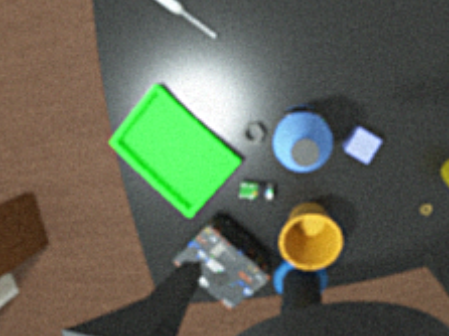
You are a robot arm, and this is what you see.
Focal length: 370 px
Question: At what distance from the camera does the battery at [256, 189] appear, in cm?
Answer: Somewhere near 58.6 cm.

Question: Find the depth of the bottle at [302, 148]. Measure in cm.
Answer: Roughly 37.5 cm from the viewpoint.

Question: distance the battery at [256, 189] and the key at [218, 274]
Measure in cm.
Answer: The distance is about 15.0 cm.

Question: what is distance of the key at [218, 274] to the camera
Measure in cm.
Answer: It's 58.7 cm away.

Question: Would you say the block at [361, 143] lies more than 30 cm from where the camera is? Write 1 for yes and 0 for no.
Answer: 1

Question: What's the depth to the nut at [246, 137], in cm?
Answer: That's 57.8 cm.

